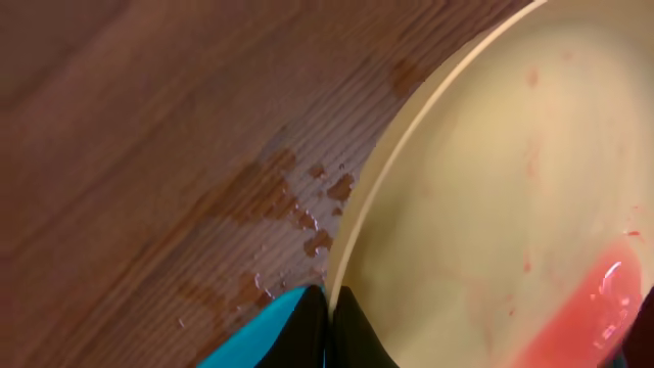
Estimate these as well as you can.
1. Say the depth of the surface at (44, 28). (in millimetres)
355 mm
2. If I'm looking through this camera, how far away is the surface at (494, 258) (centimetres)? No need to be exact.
12 cm
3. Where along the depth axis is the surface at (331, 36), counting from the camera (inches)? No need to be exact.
13 in
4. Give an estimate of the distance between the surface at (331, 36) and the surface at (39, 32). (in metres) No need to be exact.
0.32 m
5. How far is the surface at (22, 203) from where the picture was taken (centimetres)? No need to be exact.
35 cm
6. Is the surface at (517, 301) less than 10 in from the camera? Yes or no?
Yes
